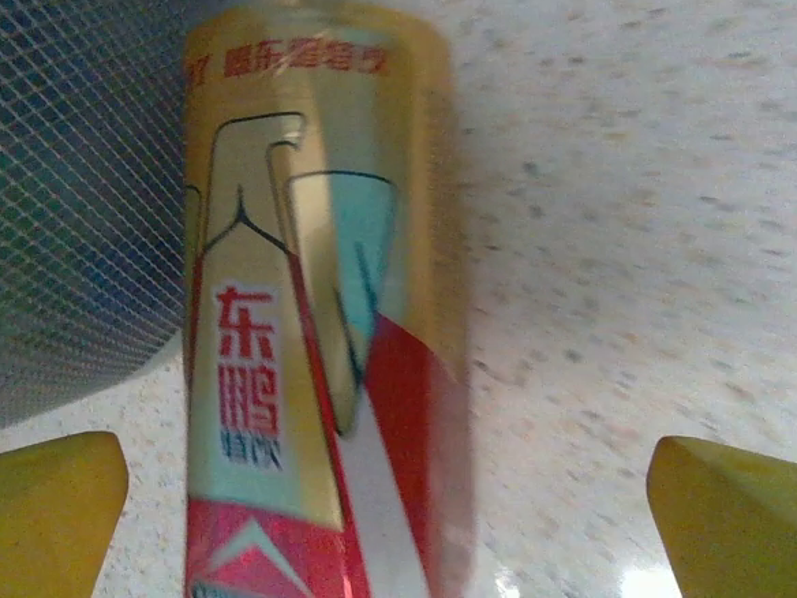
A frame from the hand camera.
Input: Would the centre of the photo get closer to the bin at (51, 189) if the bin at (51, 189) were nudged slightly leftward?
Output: No
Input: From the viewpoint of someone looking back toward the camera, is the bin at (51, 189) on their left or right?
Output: Right
